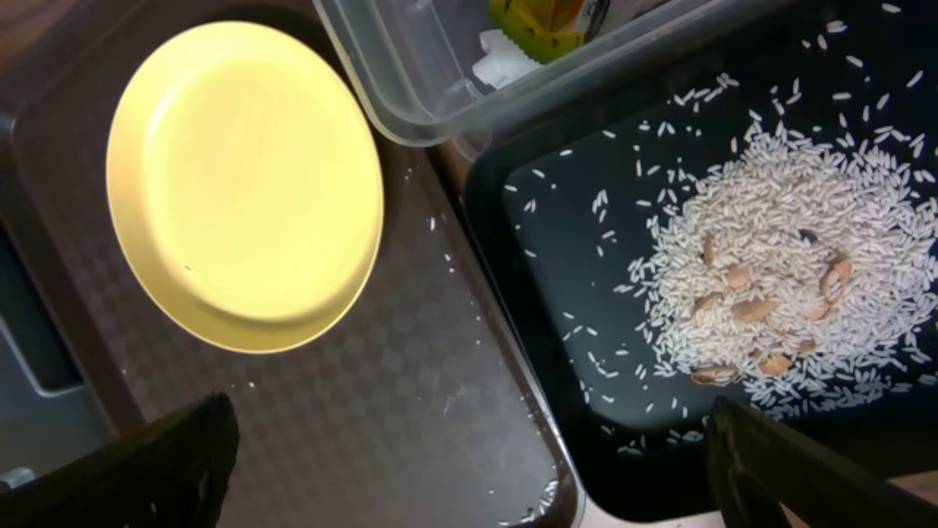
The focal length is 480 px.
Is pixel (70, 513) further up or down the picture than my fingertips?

down

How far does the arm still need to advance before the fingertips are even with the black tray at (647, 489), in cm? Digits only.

10.4

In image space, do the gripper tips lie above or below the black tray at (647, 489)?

above

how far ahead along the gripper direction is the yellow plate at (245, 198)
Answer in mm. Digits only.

204

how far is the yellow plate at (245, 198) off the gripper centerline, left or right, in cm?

13.4 to the left

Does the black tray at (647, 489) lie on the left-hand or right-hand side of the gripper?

right

